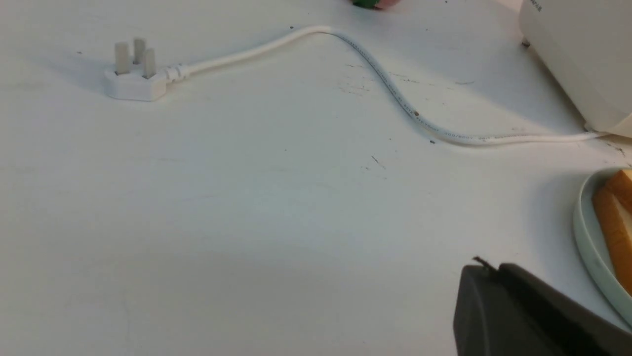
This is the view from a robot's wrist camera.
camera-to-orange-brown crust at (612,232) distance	321 mm.
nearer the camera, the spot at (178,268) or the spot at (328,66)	The spot at (178,268).
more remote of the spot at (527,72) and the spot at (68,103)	The spot at (527,72).
